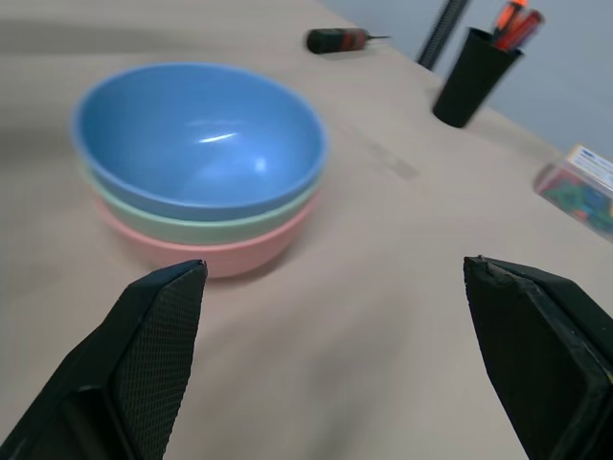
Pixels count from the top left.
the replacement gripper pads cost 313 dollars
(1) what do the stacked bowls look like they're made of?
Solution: they look like they're made of smooth plastic.
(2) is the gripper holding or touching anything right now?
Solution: no, its fingers are open with nothing between them.
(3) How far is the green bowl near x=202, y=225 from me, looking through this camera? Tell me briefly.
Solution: About 7 inches from the camera.
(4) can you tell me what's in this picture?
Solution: a stack of blue, green and pink bowls sits on a pale table, with a screwdriver, a black cup of pens and a small clear box of colorful things farther back, and two dark gripper fingers in front.
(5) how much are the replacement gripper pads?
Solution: they cost 313 dollars.
